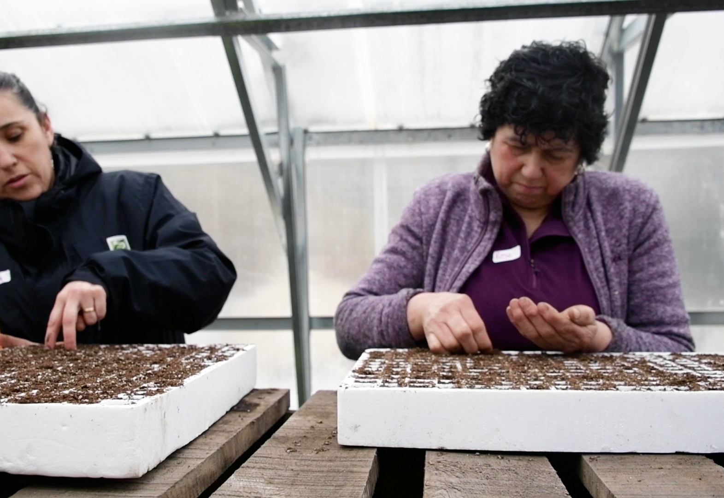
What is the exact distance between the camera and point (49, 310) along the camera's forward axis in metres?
1.29

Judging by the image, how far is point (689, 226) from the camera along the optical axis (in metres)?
2.84

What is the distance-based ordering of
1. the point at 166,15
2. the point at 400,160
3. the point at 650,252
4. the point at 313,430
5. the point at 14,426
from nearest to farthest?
the point at 14,426 < the point at 313,430 < the point at 650,252 < the point at 166,15 < the point at 400,160

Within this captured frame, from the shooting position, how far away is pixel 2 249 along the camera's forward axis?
131cm

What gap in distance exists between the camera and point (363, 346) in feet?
4.34

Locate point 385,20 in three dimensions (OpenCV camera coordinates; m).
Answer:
(0.07, -0.66, 1.68)

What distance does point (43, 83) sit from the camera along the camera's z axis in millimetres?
2801

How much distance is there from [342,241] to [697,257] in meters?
1.77

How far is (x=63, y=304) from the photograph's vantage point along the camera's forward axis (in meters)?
1.11

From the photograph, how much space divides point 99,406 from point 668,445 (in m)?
0.67

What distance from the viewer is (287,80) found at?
278cm

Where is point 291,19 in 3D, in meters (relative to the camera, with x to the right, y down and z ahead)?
(-0.20, -0.66, 1.67)

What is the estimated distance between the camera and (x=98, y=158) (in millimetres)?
3193

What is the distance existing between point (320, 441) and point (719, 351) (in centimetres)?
288

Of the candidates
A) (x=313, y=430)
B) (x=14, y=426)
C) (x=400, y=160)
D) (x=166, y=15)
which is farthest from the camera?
(x=400, y=160)

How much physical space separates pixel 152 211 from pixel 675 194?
2489 mm

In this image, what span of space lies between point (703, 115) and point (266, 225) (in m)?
2.23

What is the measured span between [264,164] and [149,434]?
2116 mm

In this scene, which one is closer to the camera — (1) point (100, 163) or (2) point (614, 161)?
(2) point (614, 161)

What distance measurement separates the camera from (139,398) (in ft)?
2.23

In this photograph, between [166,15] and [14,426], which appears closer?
[14,426]

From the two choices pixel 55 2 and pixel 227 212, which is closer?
pixel 55 2

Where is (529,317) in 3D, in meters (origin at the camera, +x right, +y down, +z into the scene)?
(0.30, 0.12, 1.04)
